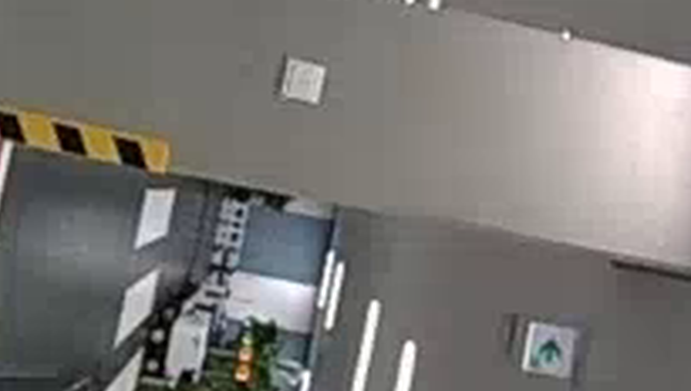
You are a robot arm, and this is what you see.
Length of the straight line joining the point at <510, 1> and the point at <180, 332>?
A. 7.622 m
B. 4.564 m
B
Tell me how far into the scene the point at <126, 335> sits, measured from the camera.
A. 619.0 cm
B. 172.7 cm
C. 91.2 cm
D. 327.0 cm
A
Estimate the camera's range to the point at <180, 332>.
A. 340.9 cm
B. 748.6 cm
B
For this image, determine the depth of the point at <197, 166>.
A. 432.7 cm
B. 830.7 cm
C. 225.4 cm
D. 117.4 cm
C
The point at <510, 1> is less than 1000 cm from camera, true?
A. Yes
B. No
A
